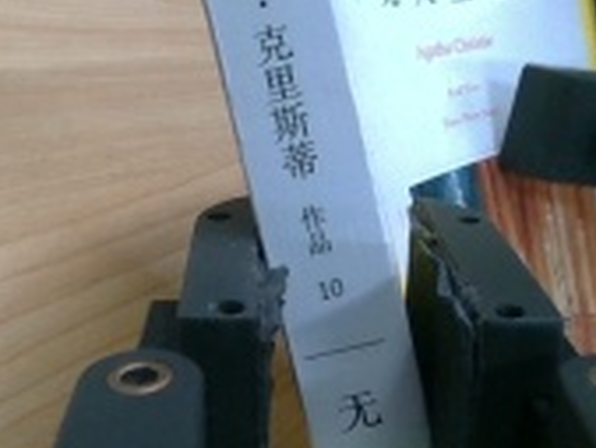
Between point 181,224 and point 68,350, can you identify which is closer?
point 68,350

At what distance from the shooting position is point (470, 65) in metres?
0.162

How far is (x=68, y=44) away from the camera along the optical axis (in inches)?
11.27

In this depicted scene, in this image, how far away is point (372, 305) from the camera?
0.329ft

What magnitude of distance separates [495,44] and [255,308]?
0.109 metres

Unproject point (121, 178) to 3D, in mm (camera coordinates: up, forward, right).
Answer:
(15, 250, -57)

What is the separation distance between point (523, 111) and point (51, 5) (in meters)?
0.206

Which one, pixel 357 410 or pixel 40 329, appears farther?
pixel 40 329

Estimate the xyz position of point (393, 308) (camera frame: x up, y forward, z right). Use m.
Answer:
(-0.011, 0.100, 0.012)

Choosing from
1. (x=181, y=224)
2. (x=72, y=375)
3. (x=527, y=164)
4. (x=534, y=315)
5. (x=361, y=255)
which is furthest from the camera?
(x=181, y=224)

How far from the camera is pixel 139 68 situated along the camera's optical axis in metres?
0.303

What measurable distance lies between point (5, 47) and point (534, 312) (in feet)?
0.758

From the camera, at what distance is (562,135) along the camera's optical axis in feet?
0.529

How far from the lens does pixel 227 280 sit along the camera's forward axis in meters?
0.095

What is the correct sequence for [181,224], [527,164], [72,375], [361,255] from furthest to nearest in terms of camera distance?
1. [181,224]
2. [72,375]
3. [527,164]
4. [361,255]

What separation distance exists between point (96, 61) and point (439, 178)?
0.187 meters

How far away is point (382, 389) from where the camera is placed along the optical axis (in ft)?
0.328

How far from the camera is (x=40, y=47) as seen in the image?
275 mm

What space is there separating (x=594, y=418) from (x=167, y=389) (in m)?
0.041

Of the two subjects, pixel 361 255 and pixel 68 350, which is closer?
pixel 361 255

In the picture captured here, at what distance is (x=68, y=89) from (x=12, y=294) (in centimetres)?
9.8

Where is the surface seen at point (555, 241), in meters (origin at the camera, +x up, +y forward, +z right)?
(-0.004, 0.180, 0.060)

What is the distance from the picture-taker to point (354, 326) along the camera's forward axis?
0.101 meters
